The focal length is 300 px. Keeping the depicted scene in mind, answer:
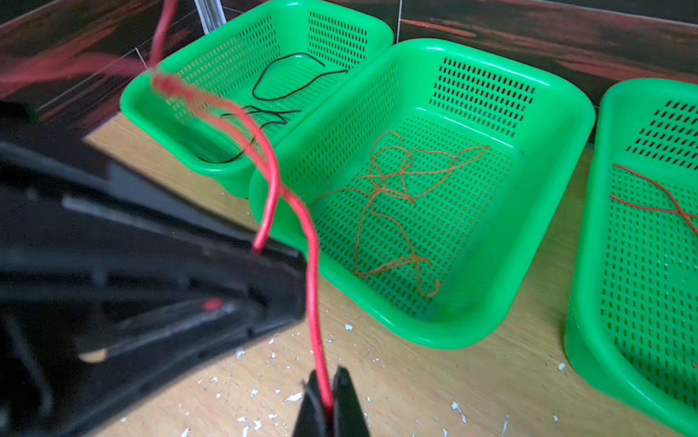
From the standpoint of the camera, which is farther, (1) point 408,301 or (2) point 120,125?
(2) point 120,125

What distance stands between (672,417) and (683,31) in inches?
15.02

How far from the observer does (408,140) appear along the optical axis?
0.468 m

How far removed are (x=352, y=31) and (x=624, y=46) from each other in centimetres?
36.6

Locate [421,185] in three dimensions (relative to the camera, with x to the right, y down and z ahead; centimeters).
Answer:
(9.8, -4.2, 42.2)

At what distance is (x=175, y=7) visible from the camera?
2.043 feet

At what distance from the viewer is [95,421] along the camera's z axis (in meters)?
0.075

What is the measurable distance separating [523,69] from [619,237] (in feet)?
0.726

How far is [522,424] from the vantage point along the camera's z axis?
0.286 meters

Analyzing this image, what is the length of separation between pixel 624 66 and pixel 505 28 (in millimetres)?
147

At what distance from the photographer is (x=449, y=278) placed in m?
0.353

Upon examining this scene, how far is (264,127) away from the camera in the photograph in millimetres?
492

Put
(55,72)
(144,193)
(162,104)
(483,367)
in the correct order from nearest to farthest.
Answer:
(144,193) < (483,367) < (162,104) < (55,72)

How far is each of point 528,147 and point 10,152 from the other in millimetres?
498

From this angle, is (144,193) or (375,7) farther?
(375,7)

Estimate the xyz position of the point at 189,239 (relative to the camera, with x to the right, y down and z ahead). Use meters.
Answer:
(-0.039, 0.005, 0.071)

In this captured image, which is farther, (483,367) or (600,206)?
(483,367)

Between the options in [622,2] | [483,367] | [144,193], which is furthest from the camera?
[622,2]

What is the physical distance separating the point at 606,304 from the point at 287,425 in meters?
0.341

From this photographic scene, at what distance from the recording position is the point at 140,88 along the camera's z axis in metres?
0.413

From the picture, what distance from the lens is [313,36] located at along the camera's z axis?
564mm

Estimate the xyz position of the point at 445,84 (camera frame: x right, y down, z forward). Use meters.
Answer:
(0.144, -0.191, 0.468)

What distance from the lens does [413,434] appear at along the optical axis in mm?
282
